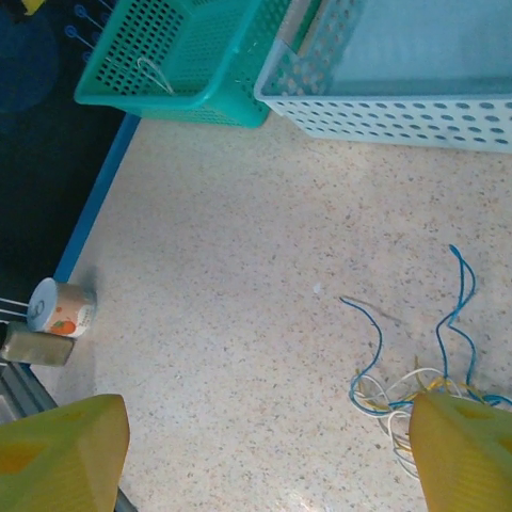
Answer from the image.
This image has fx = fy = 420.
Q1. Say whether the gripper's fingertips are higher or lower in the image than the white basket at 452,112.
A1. Lower.

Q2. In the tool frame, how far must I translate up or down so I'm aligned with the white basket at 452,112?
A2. Up: 3.8 cm.

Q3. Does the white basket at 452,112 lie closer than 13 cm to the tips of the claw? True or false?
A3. False.

